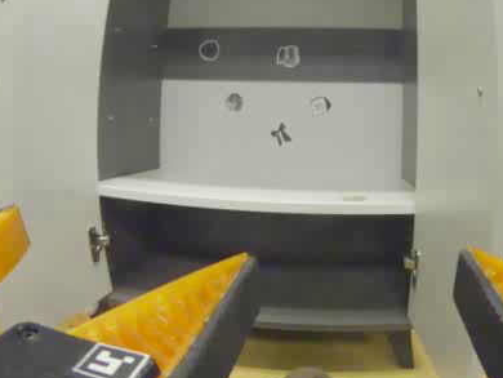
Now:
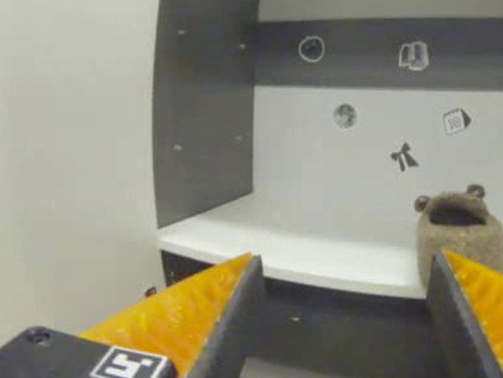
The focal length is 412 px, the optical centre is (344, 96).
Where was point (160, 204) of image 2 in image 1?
[101, 164]
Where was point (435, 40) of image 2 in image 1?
[304, 44]
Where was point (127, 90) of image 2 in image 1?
[84, 69]
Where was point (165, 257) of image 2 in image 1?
[103, 201]
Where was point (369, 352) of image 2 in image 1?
[265, 285]
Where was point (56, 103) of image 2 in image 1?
[44, 71]
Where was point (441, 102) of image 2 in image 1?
[309, 91]
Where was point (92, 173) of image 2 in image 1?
[60, 126]
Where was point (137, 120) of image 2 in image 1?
[89, 92]
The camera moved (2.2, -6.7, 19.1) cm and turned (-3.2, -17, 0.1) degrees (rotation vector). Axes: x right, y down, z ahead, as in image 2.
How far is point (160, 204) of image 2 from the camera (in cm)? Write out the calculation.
Match in image 1: (101, 164)
Lens distortion: too large to triangulate
Depth: about 44.7 cm
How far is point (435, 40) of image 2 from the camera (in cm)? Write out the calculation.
Match in image 1: (304, 44)
Lens distortion: too large to triangulate
Depth: about 60.8 cm
